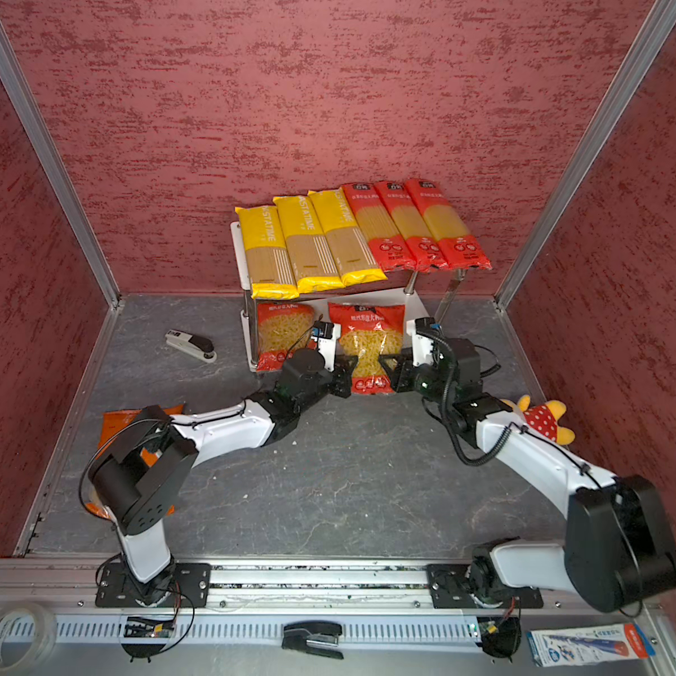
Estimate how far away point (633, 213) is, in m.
0.81
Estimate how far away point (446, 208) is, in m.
0.90
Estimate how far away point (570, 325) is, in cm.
98.9
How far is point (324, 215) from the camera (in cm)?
88.0
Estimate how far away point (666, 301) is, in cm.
73.5
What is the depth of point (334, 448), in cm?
93.3
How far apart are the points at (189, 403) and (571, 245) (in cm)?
100.3
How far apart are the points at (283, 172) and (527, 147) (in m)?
0.55
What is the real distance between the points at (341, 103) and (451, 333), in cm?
67.1
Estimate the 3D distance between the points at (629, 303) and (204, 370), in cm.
94.9
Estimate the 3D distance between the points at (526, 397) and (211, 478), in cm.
73.8
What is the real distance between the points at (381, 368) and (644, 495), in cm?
47.0
